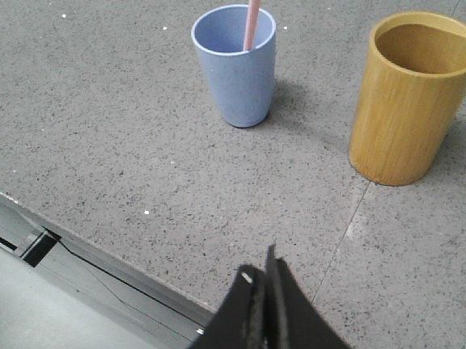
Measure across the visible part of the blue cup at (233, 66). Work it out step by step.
Real span ~ 6.9 cm
Edges: (205, 76), (274, 53)
Span in the image = sqrt((274 - 205)**2 + (76 - 53)**2) = 73 px
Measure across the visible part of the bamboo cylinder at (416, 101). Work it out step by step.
Real span ~ 7.8 cm
Edges: (363, 76), (452, 119)
Span in the image = sqrt((452 - 363)**2 + (119 - 76)**2) = 99 px
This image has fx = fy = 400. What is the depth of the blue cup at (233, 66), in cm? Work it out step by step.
Distance = focal length * real span / span in the image = 400 * 6.9 / 73 = 37.8 cm
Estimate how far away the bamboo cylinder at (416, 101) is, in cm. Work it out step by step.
Distance = focal length * real span / span in the image = 400 * 7.8 / 99 = 31.5 cm
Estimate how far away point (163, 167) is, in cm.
41.7
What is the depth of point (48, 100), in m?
0.492
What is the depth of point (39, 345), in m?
1.138
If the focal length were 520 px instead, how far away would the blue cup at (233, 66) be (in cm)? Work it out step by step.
Distance = focal length * real span / span in the image = 520 * 6.9 / 73 = 49.2 cm
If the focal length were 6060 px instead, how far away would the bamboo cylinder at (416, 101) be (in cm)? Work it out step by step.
Distance = focal length * real span / span in the image = 6060 * 7.8 / 99 = 477.5 cm
